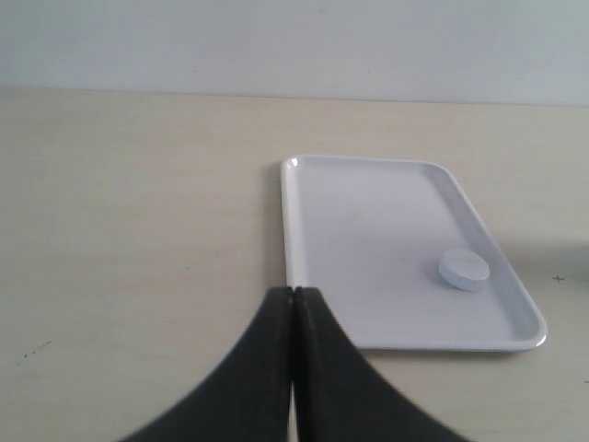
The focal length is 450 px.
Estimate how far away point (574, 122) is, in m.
0.69
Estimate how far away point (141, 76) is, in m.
0.61
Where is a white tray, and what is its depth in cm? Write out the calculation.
Position in the image: (371, 225)
Edges: (285, 250), (503, 256)
Apparent size = √((503 - 285)² + (256 - 250)²) = 218 px
Real size ≈ 19.2 cm
Distance from the camera = focal length × real size / apparent size = 450 × 19.2 / 218 = 39.6 cm
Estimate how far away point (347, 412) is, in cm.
6.5
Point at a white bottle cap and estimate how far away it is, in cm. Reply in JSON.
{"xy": [461, 266], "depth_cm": 37.2}
